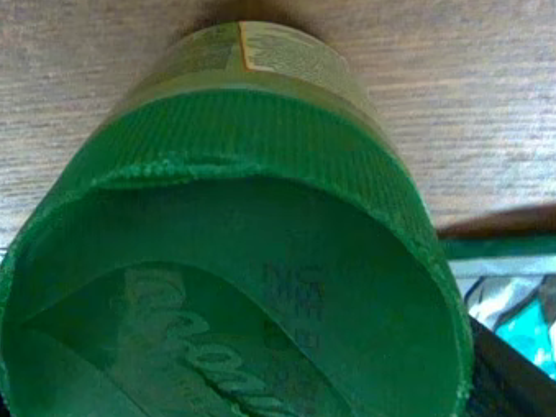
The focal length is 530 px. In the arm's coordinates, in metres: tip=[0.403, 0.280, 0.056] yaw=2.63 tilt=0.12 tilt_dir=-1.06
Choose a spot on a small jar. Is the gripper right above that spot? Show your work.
Small jar: at (236, 279)
Spot straight below the gripper: (214, 325)
Offset right in the image ≈ 0.004 m
Offset up in the image ≈ 0.016 m
Image right, in the arm's axes = (cos(yaw), sin(yaw)) = (cos(2.63), sin(2.63)) = (-0.872, 0.490)
Image up, in the arm's axes = (-sin(yaw), cos(yaw)) = (-0.490, -0.872)
Move = offset right × image right + offset up × image up = 0.004 × (-0.872, 0.490) + 0.016 × (-0.490, -0.872) = (-0.011, -0.012) m
Target = tip + move = (0.403, 0.280) + (-0.011, -0.012) = (0.392, 0.268) m
Length of the move = √((-0.011)² + (-0.012)²) = 0.016 m
Lined up (within 0.02 m)? 0.016 < 0.02, so yes
